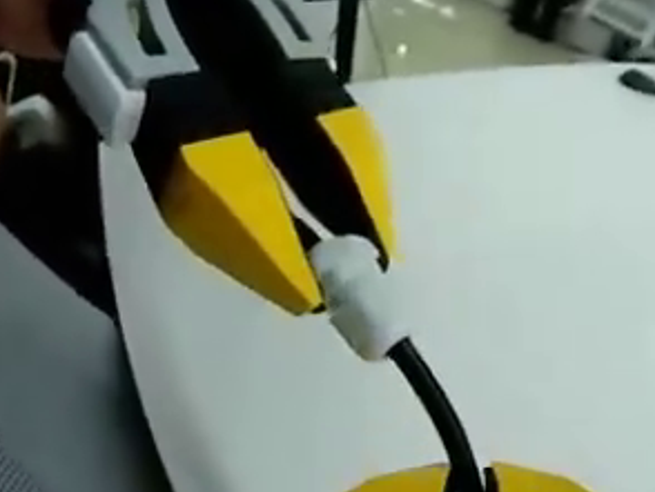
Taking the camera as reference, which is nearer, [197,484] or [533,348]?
[197,484]

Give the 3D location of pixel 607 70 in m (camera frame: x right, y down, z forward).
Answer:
(0.569, -0.379, 0.813)

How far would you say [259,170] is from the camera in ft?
0.365

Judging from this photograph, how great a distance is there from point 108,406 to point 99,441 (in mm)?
32

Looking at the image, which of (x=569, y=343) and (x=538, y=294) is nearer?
(x=569, y=343)

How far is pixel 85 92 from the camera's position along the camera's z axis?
0.099 metres

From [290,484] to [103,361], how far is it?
15.9 centimetres

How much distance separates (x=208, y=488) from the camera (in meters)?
0.256

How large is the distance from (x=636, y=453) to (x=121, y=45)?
1.201 feet

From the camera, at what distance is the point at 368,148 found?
0.135 metres

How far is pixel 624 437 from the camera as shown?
0.883ft

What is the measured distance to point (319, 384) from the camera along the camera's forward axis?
312 mm

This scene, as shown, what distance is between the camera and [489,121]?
22.92 inches

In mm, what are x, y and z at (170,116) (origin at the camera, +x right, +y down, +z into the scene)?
(-37, -29, 102)

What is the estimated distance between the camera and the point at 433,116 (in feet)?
1.902

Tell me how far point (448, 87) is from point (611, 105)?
305 mm

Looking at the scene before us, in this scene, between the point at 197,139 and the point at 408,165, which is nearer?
the point at 197,139

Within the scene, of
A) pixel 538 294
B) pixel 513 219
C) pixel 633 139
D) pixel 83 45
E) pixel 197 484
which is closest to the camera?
pixel 83 45

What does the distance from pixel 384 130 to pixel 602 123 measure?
1.185 ft

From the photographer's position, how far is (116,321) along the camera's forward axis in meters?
0.353

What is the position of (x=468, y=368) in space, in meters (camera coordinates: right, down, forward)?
(0.099, 0.089, 0.320)

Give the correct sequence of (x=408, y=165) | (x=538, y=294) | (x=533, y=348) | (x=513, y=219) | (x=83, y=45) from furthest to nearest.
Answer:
(x=408, y=165)
(x=513, y=219)
(x=538, y=294)
(x=533, y=348)
(x=83, y=45)

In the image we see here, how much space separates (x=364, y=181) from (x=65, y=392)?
0.807 ft
